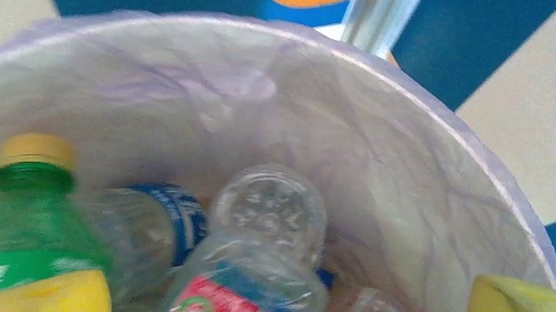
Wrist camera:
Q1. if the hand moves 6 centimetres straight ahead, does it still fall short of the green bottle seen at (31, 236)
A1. no

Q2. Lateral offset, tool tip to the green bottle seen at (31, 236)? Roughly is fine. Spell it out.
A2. left: nine centimetres

